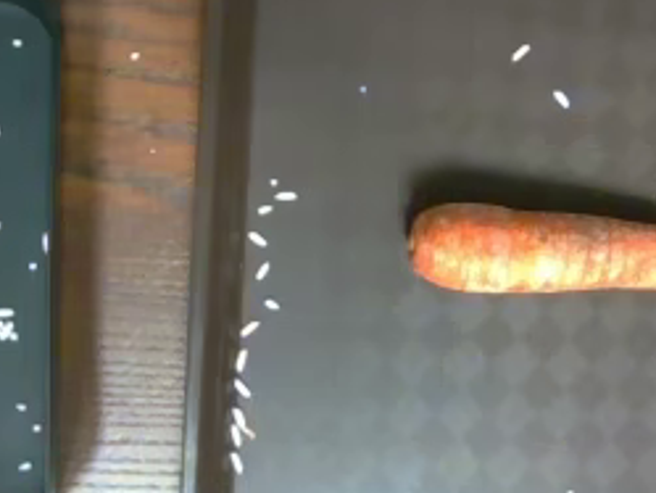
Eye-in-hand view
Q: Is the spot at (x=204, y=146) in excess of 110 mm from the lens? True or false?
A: true
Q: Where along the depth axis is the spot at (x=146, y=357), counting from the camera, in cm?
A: Roughly 27.4 cm from the viewpoint.
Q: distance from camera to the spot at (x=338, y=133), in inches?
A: 10.6 in or so.
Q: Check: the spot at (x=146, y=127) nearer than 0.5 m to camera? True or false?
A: true
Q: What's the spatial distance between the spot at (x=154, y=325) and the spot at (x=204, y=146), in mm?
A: Roughly 58 mm in a straight line.
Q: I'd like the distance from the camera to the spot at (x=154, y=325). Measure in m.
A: Depth: 0.274 m.
